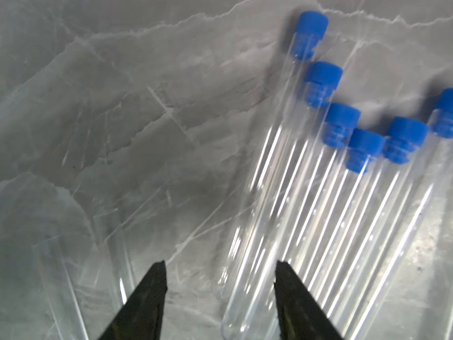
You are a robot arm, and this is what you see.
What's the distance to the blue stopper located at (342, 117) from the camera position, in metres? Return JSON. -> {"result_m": 0.119}
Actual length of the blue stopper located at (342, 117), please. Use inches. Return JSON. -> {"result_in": 0.8}
